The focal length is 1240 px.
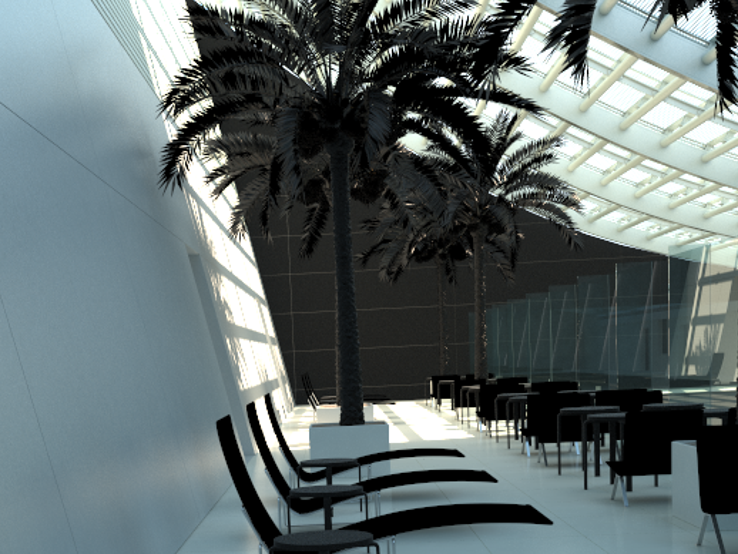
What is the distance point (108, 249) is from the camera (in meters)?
10.9

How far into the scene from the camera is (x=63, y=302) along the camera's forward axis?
8247mm

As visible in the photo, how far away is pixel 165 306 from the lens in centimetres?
1368

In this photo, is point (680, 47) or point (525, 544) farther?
point (680, 47)

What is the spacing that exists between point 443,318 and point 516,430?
17.0 meters

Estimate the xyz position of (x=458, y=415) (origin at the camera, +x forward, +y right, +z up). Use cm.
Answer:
(2717, 194, -299)

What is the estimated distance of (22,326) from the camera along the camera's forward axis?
6.91m

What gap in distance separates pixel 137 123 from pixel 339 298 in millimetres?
3357

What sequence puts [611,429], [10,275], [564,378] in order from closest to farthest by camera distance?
[10,275] < [611,429] < [564,378]

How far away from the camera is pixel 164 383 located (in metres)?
11.8

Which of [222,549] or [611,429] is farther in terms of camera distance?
[611,429]

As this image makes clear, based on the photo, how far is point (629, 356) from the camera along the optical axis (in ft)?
60.3

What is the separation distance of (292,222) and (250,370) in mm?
17306

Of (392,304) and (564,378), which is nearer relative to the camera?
(564,378)

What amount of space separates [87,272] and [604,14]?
14.8 meters

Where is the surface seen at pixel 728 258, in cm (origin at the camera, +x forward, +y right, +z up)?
(1495, 414, 17)

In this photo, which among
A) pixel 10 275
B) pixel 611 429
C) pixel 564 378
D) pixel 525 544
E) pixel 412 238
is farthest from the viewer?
pixel 412 238

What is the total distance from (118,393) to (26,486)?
130 inches

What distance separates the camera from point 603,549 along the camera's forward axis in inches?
359

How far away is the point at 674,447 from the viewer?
1072 centimetres

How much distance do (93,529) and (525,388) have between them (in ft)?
58.7

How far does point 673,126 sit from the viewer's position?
2815cm

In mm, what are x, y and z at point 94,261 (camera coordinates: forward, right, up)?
(9960, -2173, 123)
